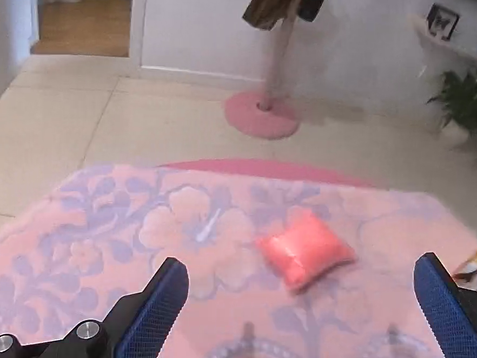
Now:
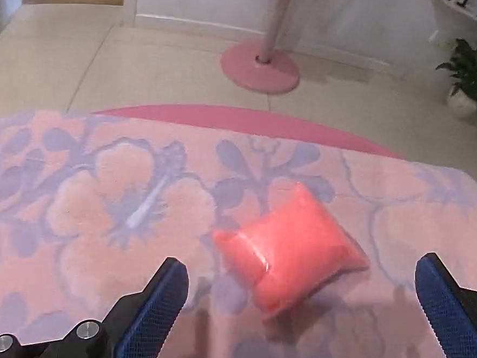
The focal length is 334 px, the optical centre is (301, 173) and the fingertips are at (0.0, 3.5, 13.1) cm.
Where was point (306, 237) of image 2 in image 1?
[314, 240]
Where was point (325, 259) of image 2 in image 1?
[328, 253]
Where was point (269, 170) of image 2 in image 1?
[286, 201]
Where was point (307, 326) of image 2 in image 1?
[319, 299]
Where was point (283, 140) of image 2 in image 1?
[296, 181]
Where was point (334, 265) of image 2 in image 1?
[334, 258]
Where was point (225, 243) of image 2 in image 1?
[263, 246]
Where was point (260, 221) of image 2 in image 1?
[284, 233]
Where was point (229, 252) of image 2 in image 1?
[266, 251]
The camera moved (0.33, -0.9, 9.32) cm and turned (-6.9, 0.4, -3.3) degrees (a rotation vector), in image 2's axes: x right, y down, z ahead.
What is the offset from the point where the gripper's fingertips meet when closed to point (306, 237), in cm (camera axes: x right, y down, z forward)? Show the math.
Same point in image 1: (314, 240)
Lens distortion: small
Without the rotation = (314, 240) rotated by (6.9, -0.4, 3.3) degrees = (309, 200)
Shift in y = 200 − 237 = -37 px
Pixels from centre = 200 − 173 = 27 px
Depth = (focal length × move down − pixels from centre × move ahead) ÷ shift = (334 × (-0.9) − 27 × 9.32) ÷ (-37) = (-300.6 − 251.64) ÷ (-37) = -552.24 ÷ (-37) = 14.9 cm
Right of the camera = (x − centre x) × depth ÷ focal length = (306 − 301) × 14.9 ÷ 334 = 0.2 cm
Down from the camera = (y − centre y) × depth ÷ focal length = (237 − 173) × 14.9 ÷ 334 = 2.9 cm
Offset = (right, down, depth) − fingertips = (0.2, 2.9, 14.9) − (0.0, 3.5, 13.1) = (0.2, -0.6, 1.8) cm
Would the fingertips close on that exact spot? no
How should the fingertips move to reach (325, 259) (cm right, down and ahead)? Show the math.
Same point in image 1: (328, 253)
Lens distortion: small
Without the rotation = (328, 253) rotated by (6.9, -0.4, 3.3) degrees = (322, 213)
Shift in y = 213 − 259 = -46 px
Pixels from centre = 213 − 173 = 40 px
Depth = (focal length × move down − pixels from centre × move ahead) ÷ shift = (334 × (-0.9) − 40 × 9.32) ÷ (-46) = (-300.6 − 372.8) ÷ (-46) = -673.4 ÷ (-46) = 14.6 cm
Right of the camera = (x − centre x) × depth ÷ focal length = (325 − 301) × 14.6 ÷ 334 = 1.0 cm
Down from the camera = (y − centre y) × depth ÷ focal length = (259 − 173) × 14.6 ÷ 334 = 3.8 cm
Offset = (right, down, depth) − fingertips = (1.0, 3.8, 14.6) − (0.0, 3.5, 13.1) = (1.0, 0.3, 1.5) cm
Would the fingertips close on that exact spot? maybe
